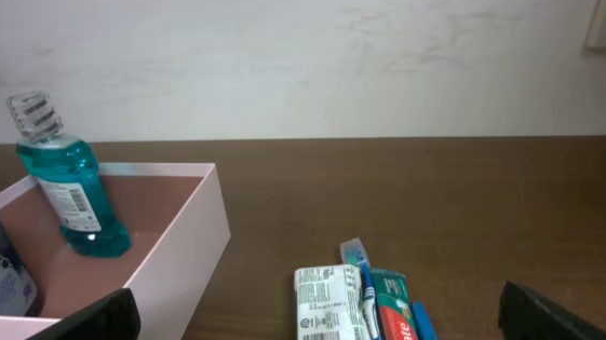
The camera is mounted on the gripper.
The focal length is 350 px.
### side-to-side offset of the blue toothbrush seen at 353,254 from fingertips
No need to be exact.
5 centimetres right

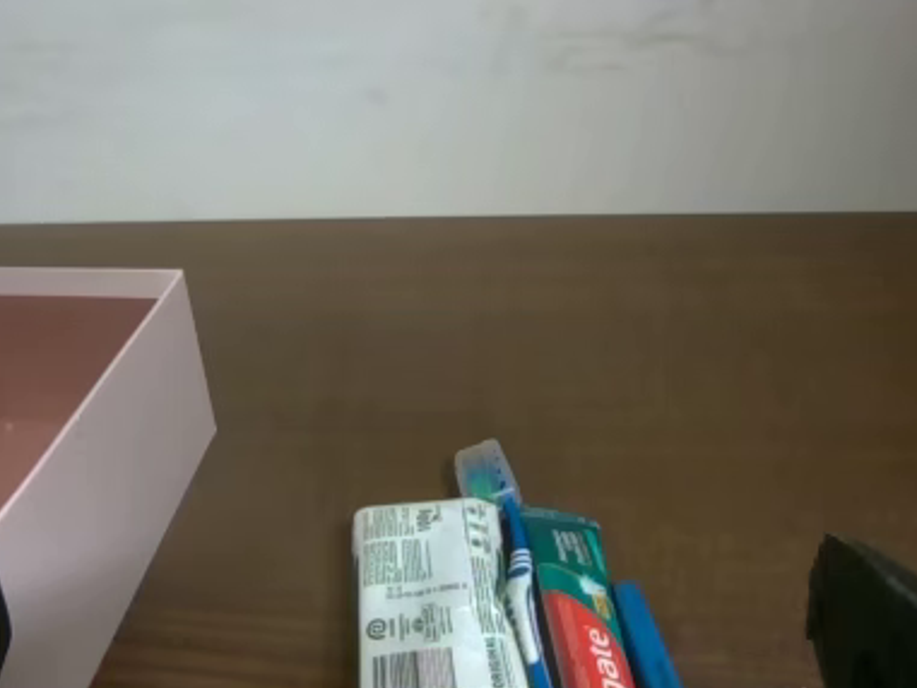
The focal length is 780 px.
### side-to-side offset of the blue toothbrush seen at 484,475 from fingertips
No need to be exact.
5 centimetres right

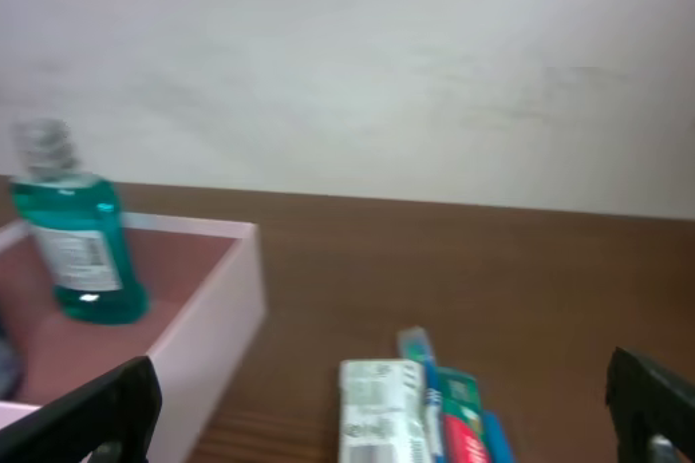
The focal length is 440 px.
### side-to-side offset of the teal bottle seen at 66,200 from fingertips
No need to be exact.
22 centimetres left

